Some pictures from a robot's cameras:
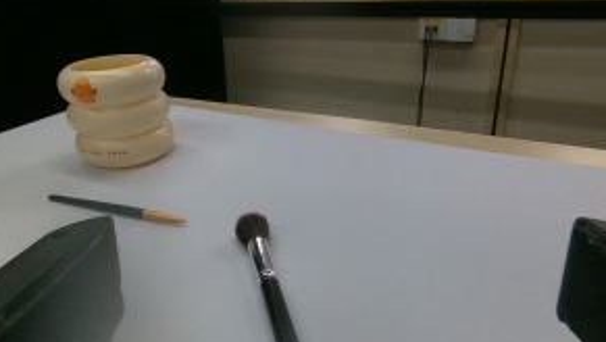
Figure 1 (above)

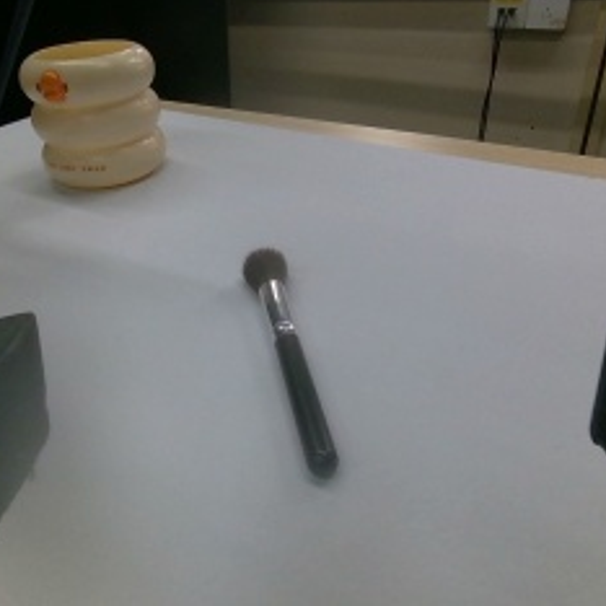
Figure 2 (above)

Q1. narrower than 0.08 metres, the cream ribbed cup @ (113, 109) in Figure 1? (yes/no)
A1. no

